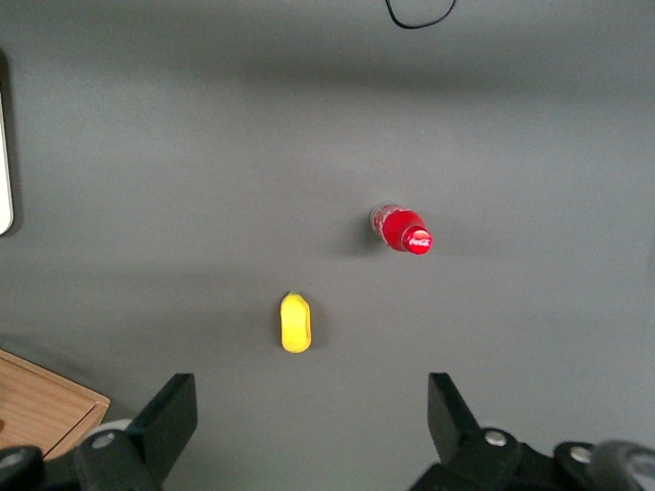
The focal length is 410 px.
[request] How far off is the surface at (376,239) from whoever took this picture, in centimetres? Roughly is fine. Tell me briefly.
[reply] The surface at (376,239) has a depth from the camera of 61 cm.
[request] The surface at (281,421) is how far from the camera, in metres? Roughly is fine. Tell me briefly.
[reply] The depth of the surface at (281,421) is 0.66 m.
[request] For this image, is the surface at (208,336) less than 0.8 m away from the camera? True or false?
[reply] True
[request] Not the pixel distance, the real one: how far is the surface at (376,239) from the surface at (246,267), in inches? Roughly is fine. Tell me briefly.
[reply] The distance of the surface at (376,239) from the surface at (246,267) is about 8 in.
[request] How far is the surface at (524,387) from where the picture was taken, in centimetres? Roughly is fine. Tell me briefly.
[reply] In this image, the depth of the surface at (524,387) is roughly 67 cm.
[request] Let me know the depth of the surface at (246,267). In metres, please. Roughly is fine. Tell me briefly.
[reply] The distance from the camera to the surface at (246,267) is 0.60 m.
